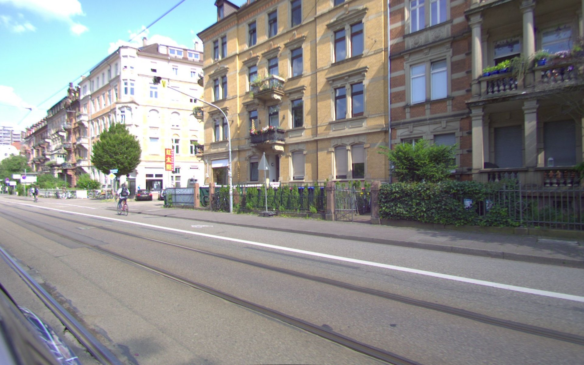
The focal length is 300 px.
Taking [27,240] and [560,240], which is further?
[27,240]

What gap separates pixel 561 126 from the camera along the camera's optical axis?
12331mm

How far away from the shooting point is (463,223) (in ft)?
30.3

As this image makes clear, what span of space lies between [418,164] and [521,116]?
17.3 ft

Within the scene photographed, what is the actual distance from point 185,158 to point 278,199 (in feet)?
109

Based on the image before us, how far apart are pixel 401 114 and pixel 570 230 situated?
1011cm

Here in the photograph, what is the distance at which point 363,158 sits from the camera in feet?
59.4

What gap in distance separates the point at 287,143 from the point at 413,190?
41.5 feet

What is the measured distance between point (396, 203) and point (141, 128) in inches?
1590

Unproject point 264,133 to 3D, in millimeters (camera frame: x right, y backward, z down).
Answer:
(-1648, -21795, -3309)

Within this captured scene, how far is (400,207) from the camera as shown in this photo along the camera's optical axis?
409 inches

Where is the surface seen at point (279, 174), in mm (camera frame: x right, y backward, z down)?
(-627, -24455, -581)

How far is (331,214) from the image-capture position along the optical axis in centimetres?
1225

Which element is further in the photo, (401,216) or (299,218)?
(299,218)

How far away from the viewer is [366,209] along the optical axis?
14.6 m

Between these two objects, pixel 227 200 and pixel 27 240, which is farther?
pixel 227 200

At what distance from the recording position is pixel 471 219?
9.09 meters

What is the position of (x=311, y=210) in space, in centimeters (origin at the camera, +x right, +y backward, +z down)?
(104, -1335, 121)

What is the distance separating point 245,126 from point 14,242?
17943 mm

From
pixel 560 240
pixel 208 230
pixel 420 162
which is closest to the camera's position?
pixel 560 240

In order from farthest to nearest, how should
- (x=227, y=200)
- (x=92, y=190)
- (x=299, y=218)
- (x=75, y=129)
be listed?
1. (x=75, y=129)
2. (x=92, y=190)
3. (x=227, y=200)
4. (x=299, y=218)

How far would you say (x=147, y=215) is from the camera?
1783 cm

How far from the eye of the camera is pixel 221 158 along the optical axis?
27084 millimetres
